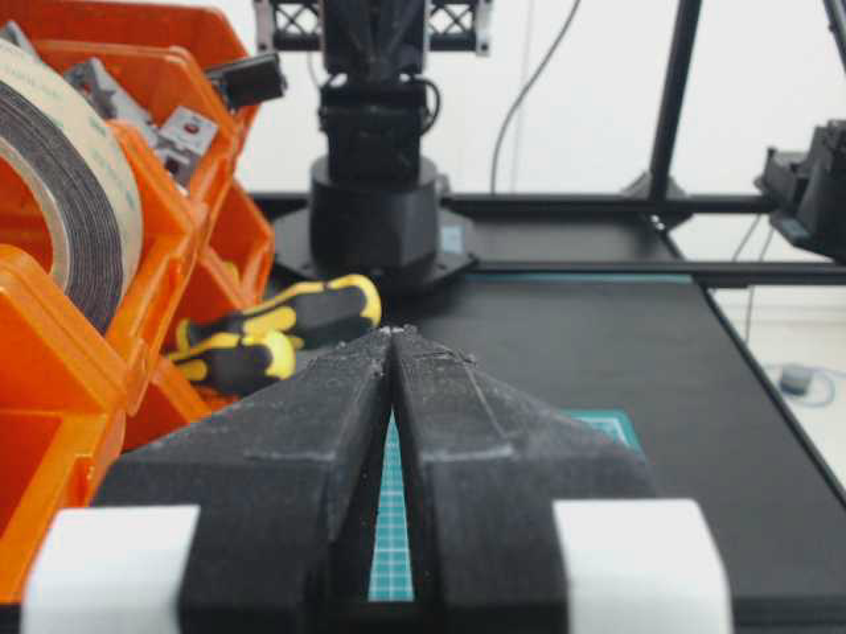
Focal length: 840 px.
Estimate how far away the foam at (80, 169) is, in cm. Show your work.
Physical size ≈ 2.9 cm
Opposite edges: (31, 191), (120, 152)
Size in the image = √((120 − 31)² + (191 − 152)²) = 97 px
Depth = focal length × physical size / size in the image = 840 × 2.9 / 97 = 25.1 cm
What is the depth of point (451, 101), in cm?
187.3
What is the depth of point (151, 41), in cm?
46.7
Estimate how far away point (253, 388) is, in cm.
37.6
